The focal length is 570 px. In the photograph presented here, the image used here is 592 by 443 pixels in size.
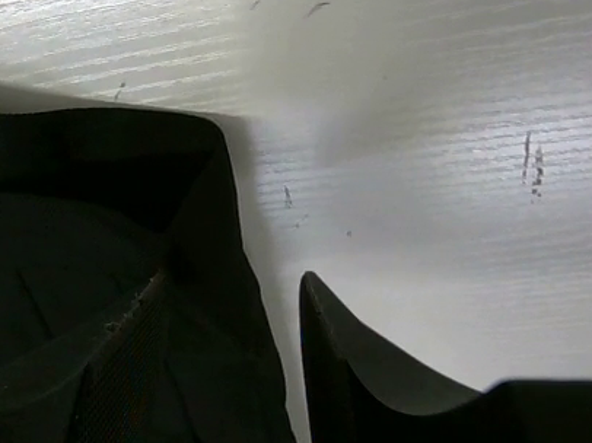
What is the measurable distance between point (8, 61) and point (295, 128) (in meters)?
0.087

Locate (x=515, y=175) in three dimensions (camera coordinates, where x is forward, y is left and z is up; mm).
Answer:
(171, -64, 13)

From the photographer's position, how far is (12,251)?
192mm

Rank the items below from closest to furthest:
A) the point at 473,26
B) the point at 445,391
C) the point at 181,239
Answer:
the point at 445,391 < the point at 473,26 < the point at 181,239

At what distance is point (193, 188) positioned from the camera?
6.94 inches

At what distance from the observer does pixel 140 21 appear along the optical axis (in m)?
0.152

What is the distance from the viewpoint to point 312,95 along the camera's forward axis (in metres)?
0.161

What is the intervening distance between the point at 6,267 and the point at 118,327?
11.8 cm

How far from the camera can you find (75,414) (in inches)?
2.87

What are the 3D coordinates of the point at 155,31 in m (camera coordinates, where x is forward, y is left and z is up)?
(0.154, 0.039, 0.052)

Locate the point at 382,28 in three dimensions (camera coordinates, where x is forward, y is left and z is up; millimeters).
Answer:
(150, -22, 50)

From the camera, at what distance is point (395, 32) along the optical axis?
15.0 cm

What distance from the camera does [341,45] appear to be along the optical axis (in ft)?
0.502

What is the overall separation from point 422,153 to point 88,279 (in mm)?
120

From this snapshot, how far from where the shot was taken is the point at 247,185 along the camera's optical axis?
179mm

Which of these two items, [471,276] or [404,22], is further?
[471,276]

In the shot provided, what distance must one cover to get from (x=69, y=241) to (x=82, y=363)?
0.374 ft

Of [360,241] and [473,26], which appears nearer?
[473,26]

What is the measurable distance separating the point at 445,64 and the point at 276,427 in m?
0.157

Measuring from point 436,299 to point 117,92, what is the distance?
124 millimetres

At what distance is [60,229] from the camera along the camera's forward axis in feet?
0.611

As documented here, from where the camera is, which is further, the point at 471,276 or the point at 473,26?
the point at 471,276

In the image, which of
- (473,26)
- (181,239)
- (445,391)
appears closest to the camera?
(445,391)
